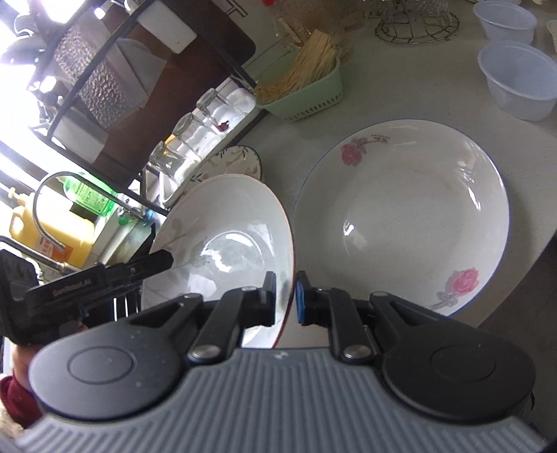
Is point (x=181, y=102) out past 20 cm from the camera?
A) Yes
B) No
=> A) Yes
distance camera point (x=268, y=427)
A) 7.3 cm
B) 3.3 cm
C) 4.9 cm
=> B) 3.3 cm
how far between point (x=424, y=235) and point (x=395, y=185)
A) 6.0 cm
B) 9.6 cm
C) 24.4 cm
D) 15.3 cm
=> A) 6.0 cm
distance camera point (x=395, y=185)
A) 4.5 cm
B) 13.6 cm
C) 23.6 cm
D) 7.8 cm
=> C) 23.6 cm
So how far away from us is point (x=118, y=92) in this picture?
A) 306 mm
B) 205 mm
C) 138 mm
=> A) 306 mm
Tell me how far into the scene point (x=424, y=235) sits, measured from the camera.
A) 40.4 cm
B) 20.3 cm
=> B) 20.3 cm
